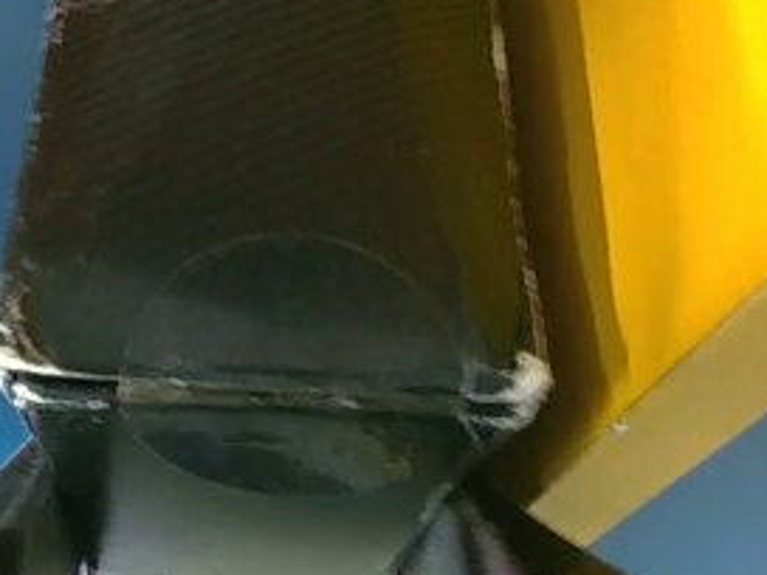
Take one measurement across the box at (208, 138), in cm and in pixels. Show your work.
Physical size ≈ 4.6 cm
Opposite edges: (32, 138), (508, 138)
Size in pixels = 508 − 32 = 476 px
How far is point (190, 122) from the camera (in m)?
0.103
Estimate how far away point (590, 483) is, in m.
0.117
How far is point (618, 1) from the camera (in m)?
0.114
